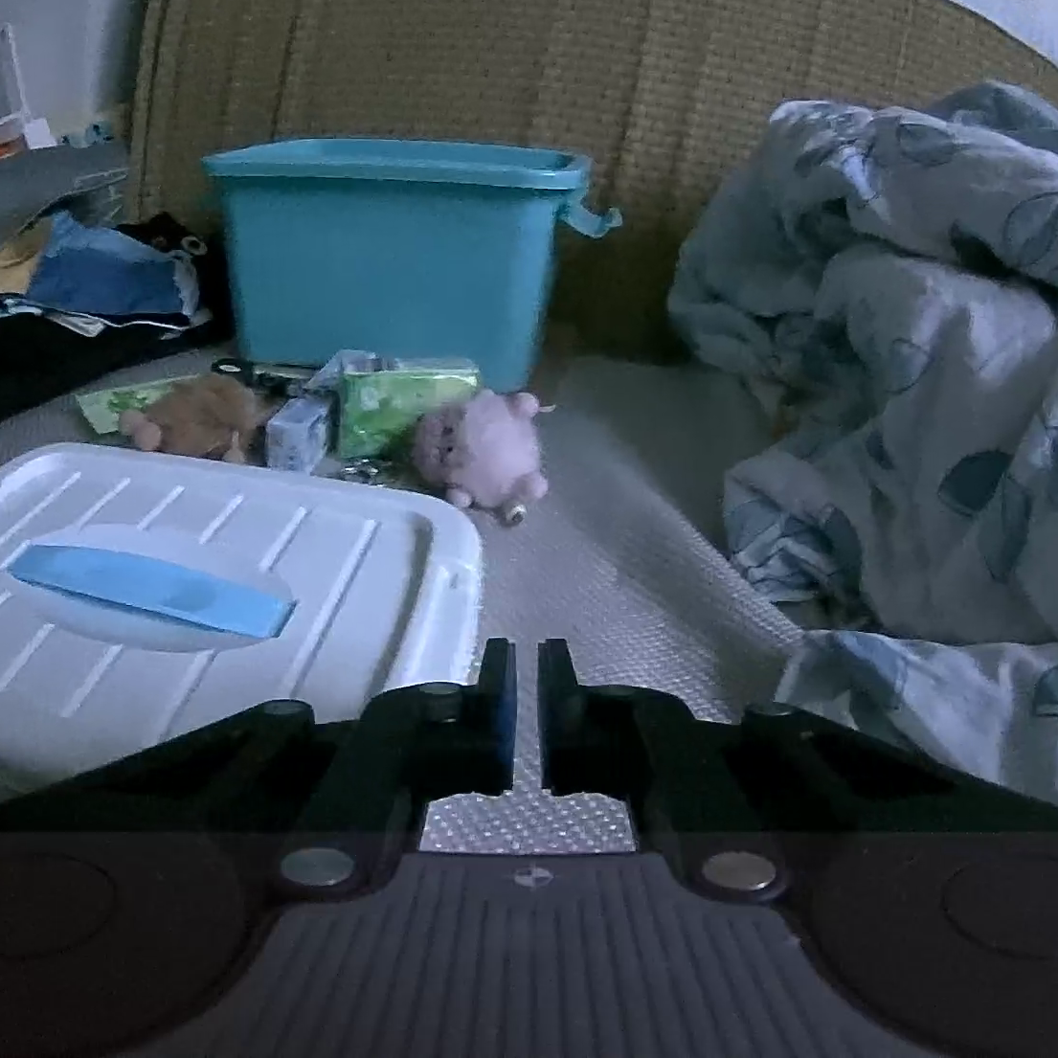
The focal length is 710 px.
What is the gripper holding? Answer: Nothing
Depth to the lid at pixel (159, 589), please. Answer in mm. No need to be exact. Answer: Maybe 247 mm.
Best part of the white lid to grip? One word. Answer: Handle
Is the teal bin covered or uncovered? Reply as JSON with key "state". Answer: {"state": "uncovered"}
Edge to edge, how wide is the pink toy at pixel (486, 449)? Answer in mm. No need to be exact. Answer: Around 62 mm, I'd say.
